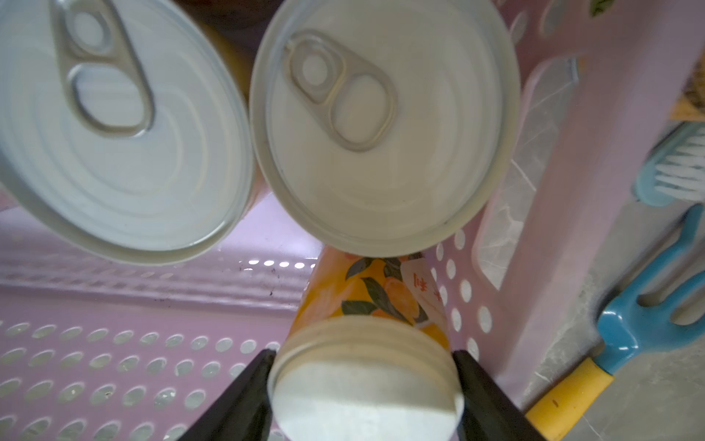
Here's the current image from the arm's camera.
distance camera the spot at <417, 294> 9.4 centimeters
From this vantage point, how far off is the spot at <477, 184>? 8.0 centimeters
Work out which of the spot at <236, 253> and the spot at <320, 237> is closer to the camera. the spot at <320, 237>
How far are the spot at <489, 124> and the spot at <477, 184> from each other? 1.7 centimeters
